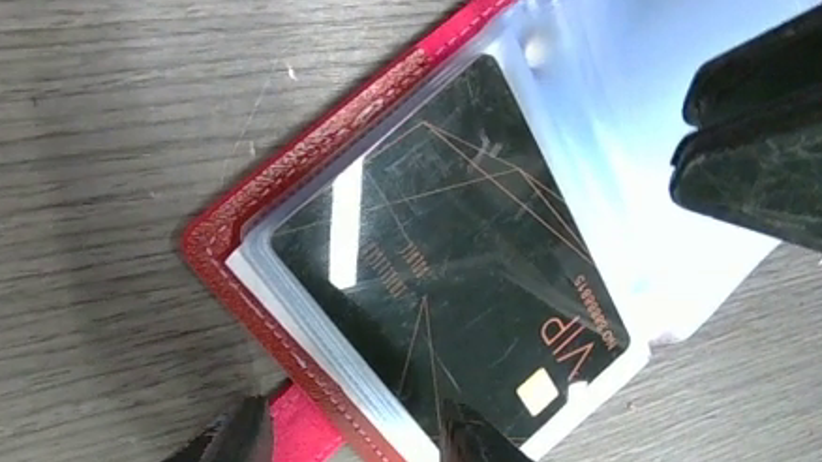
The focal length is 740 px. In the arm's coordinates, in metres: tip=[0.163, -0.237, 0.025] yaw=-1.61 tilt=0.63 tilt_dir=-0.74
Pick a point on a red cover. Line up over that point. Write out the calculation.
Red cover: at (214, 233)
Going straight down, the gripper lands at: (338, 400)
Error right in the image: about -0.022 m
Error up in the image: about 0.037 m
Image right, in the arm's axes = (cos(yaw), sin(yaw)) = (cos(-1.61), sin(-1.61)) = (-0.039, -0.999)
Image up, in the arm's axes = (-sin(yaw), cos(yaw)) = (0.999, -0.039)
Move = error right * image right + error up * image up = -0.022 * (-0.039, -0.999) + 0.037 * (0.999, -0.039) = (0.038, 0.021) m
Target = tip + move = (0.163, -0.237) + (0.038, 0.021) = (0.201, -0.216) m
Length of the move = sqrt(0.038^2 + 0.021^2) = 0.043 m
Lined up before moving (within 0.02 m)? 0.043 >= 0.02, so no
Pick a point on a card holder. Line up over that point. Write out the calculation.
Card holder: at (473, 239)
Going straight down, the gripper lands at: (338, 400)
Error right in the image: about 0.029 m
Error up in the image: about 0.032 m
Image right, in the arm's axes = (cos(yaw), sin(yaw)) = (cos(-1.61), sin(-1.61)) = (-0.039, -0.999)
Image up, in the arm's axes = (-sin(yaw), cos(yaw)) = (0.999, -0.039)
Move = error right * image right + error up * image up = 0.029 * (-0.039, -0.999) + 0.032 * (0.999, -0.039) = (0.031, -0.030) m
Target = tip + move = (0.163, -0.237) + (0.031, -0.030) = (0.194, -0.267) m
Length of the move = sqrt(0.031^2 + (-0.030)^2) = 0.043 m
Lined up before moving (within 0.02 m)? 0.043 >= 0.02, so no
